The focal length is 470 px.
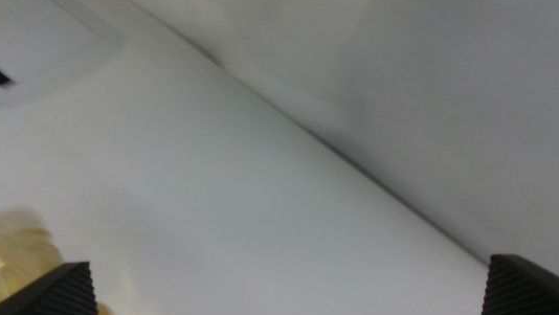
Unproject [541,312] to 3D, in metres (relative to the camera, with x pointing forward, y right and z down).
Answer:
(0.096, 0.053, 0.031)

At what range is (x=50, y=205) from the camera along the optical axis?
0.309m

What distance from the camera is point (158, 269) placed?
1.017ft

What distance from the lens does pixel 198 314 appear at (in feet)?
0.991

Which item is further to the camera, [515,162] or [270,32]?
[270,32]

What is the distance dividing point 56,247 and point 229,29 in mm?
213

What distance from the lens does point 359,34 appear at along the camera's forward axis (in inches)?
12.83

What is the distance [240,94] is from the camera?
42.7 cm

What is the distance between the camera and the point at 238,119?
0.410 m

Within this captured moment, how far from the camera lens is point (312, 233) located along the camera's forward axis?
367 mm

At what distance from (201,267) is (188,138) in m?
0.109

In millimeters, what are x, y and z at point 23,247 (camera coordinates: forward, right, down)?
(287, -157, 55)

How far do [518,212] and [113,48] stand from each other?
0.349 meters

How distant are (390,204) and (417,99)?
111mm

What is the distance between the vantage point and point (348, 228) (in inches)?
15.00

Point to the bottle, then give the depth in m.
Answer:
[12, 254], 0.282 m

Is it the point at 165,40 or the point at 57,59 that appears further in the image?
the point at 165,40
